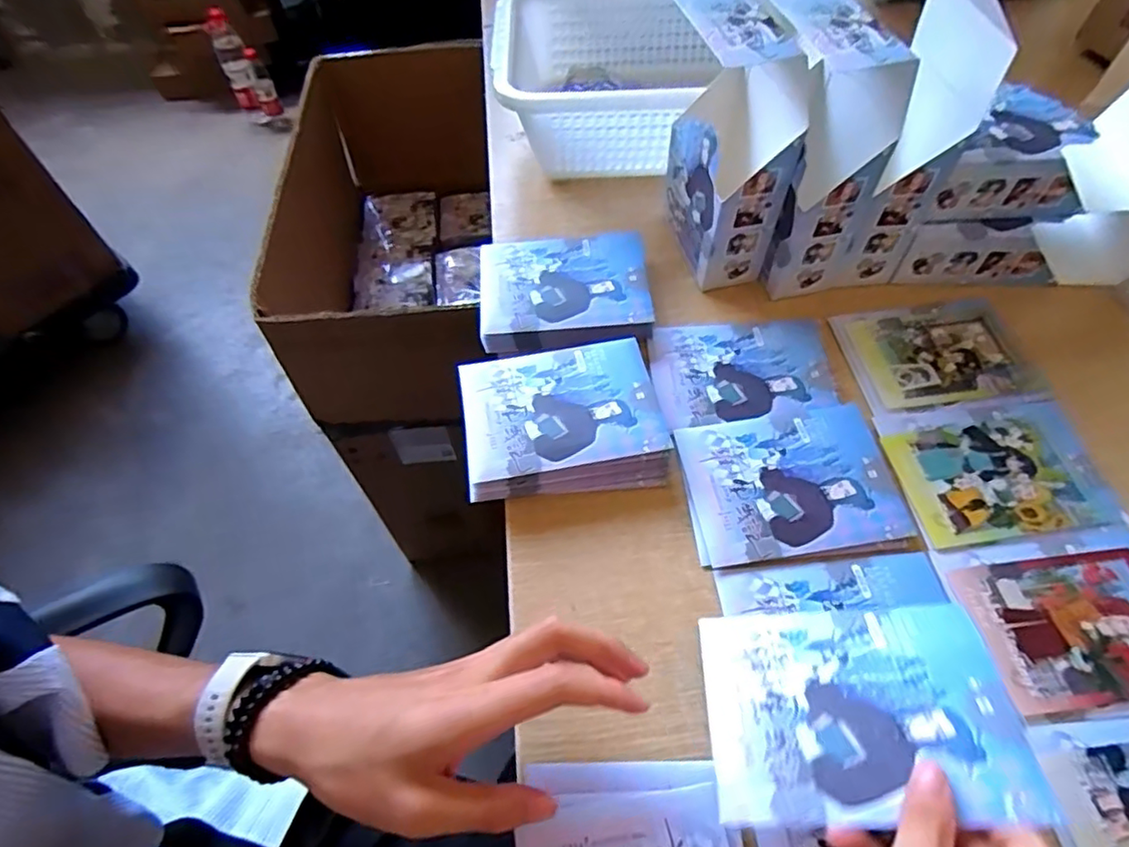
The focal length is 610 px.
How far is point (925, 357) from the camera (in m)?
0.506
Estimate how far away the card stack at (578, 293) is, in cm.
54.1
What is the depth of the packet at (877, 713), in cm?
31.1
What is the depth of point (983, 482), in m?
0.445
